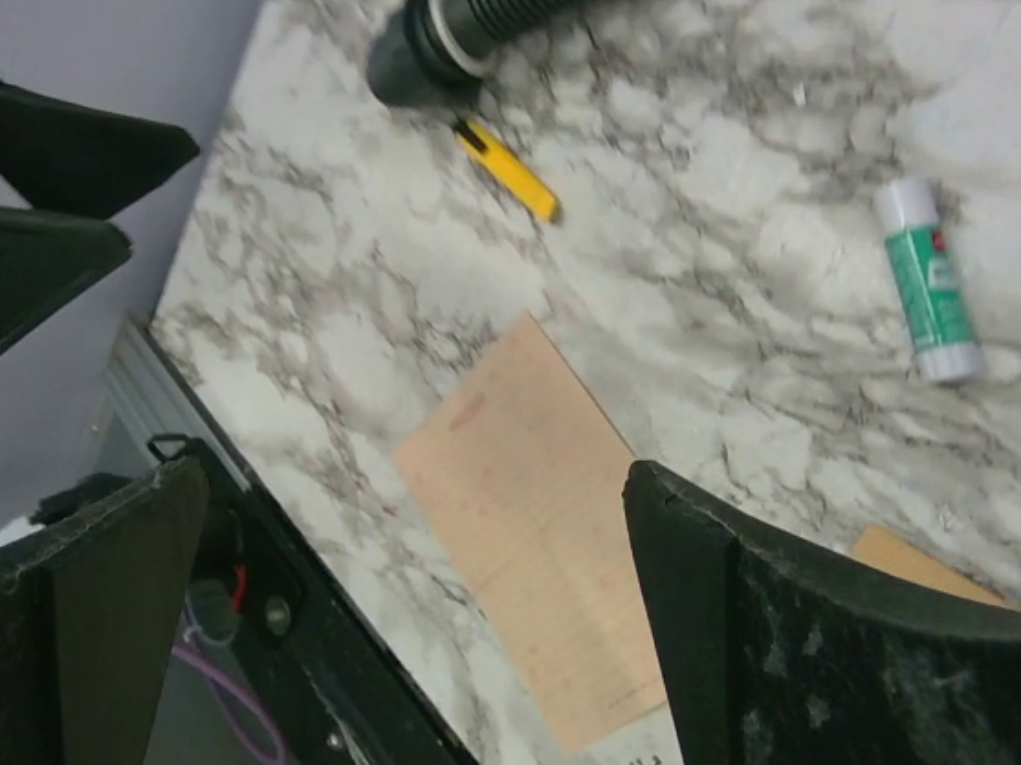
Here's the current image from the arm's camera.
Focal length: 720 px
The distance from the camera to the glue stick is twenty-seven centimetres.
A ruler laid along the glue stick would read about eight centimetres.
